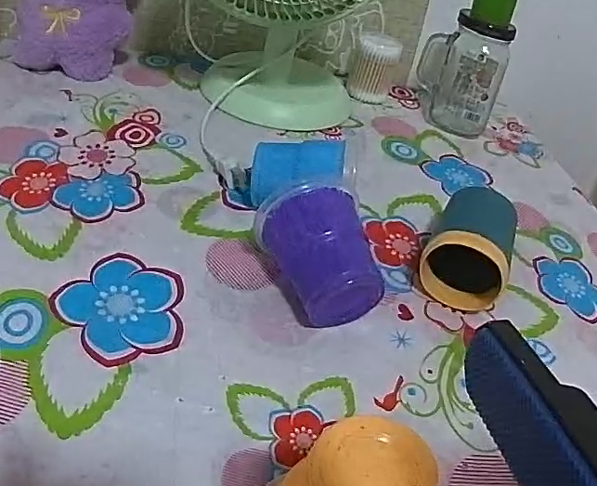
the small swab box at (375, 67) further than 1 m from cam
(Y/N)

N.

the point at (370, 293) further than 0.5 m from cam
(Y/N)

N.

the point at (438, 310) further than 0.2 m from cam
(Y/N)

Y.

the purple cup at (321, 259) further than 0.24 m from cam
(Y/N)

Y.

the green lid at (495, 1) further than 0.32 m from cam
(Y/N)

Y.

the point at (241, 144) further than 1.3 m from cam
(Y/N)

N.

